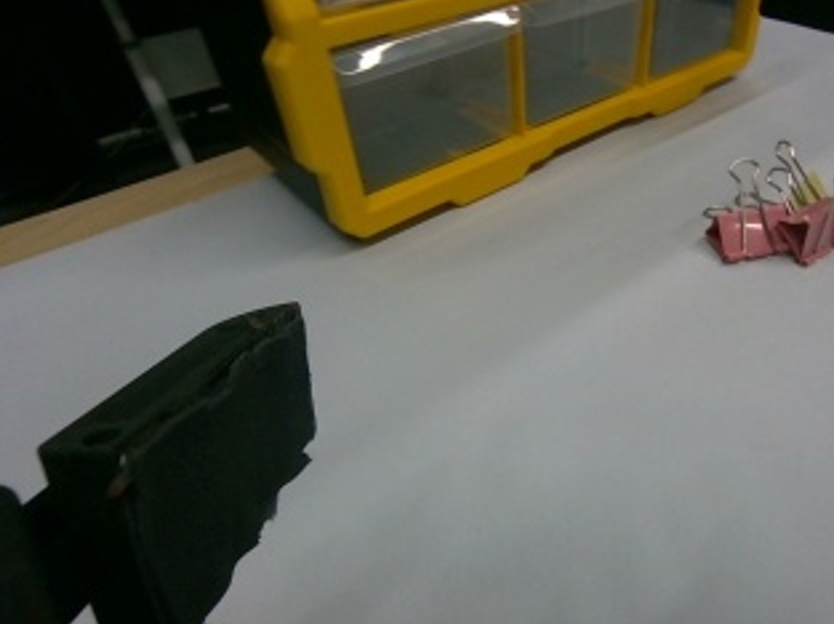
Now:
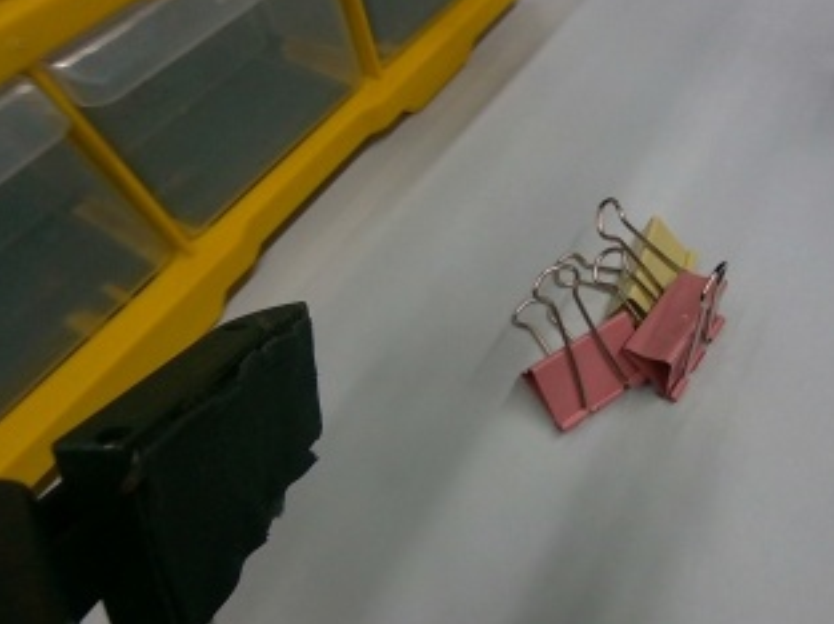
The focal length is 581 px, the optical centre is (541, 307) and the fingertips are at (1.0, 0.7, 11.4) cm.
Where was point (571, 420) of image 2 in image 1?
[735, 254]
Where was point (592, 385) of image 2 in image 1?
[753, 242]
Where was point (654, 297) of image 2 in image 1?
[804, 205]
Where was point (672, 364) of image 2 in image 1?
[811, 225]
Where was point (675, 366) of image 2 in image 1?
[813, 229]
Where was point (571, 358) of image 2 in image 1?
[742, 220]
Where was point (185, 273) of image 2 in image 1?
[515, 143]
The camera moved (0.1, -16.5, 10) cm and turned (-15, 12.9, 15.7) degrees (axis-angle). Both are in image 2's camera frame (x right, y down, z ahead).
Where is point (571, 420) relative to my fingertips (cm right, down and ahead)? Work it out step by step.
Match in image 1: (735, 254)
Lens distortion: small
With the camera's turn undone = (735, 254) rotated by (15, -12.9, -15.7) degrees = (564, 65)
Shift in y = 65 - 420 = -355 px
Pixels from centre = 65 - 307 = -242 px
Depth = (focal length · move down - pixels from centre · move ahead) / shift = (581 · (-16.5) - (-242) · 10) / (-355) = (-9586.5 - (-2420)) / (-355) = -7166.5 / (-355) = 20.2 cm
Right of the camera = (x - centre x) · depth / focal length = (571 - 541) · 20.2 / 581 = 1.0 cm
Down from the camera = (y - centre y) · depth / focal length = (420 - 307) · 20.2 / 581 = 3.9 cm
From the fingertips = (right, down, depth) - fingertips = (1.0, 3.9, 20.2) - (1.0, 0.7, 11.4) = (0.0, 3.2, 8.8) cm
Between the fingers? no
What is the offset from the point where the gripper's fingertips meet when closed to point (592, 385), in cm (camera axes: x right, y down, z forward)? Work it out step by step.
Match in image 1: (753, 242)
Lens distortion: small
With the camera's turn undone = (753, 242) rotated by (15, -12.9, -15.7) degrees = (578, 48)
Shift in y = 48 - 385 = -337 px
Pixels from centre = 48 - 307 = -259 px
Depth = (focal length · move down - pixels from centre · move ahead) / shift = (581 · (-16.5) - (-259) · 10) / (-337) = (-9586.5 - (-2590)) / (-337) = -6996.5 / (-337) = 20.8 cm
Right of the camera = (x - centre x) · depth / focal length = (592 - 541) · 20.8 / 581 = 1.8 cm
Down from the camera = (y - centre y) · depth / focal length = (385 - 307) · 20.8 / 581 = 2.8 cm
From the fingertips = (right, down, depth) - fingertips = (1.8, 2.8, 20.8) - (1.0, 0.7, 11.4) = (0.8, 2.1, 9.4) cm
Between the fingers? no
